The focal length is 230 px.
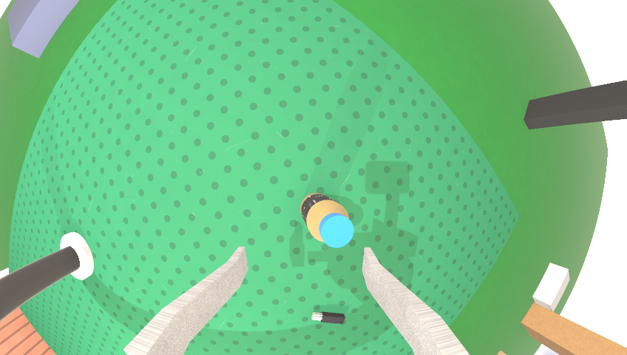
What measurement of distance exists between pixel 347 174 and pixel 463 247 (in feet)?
0.93

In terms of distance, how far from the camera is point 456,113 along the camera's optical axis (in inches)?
42.26

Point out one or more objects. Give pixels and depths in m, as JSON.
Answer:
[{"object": "bottle", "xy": [327, 220], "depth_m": 0.200}, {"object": "plug", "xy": [328, 317], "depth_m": 0.319}]

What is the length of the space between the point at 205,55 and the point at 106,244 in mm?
353

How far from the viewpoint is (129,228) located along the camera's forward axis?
279 mm

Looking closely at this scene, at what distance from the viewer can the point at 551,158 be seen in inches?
50.68

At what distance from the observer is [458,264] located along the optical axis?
370 mm

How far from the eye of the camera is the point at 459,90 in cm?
107.4

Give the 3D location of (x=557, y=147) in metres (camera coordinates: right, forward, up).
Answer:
(2.310, 1.307, 0.284)

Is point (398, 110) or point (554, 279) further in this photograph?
point (554, 279)

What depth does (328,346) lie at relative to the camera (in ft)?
1.10

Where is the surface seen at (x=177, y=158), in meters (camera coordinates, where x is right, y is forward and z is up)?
(-0.193, 0.289, 0.027)

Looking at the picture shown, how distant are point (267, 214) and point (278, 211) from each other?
0.052 ft

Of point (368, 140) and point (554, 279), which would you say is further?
point (554, 279)

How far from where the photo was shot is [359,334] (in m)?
0.34

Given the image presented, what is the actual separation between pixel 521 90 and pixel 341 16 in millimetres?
1831

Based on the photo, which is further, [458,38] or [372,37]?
[458,38]

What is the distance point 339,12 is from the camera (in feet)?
1.03
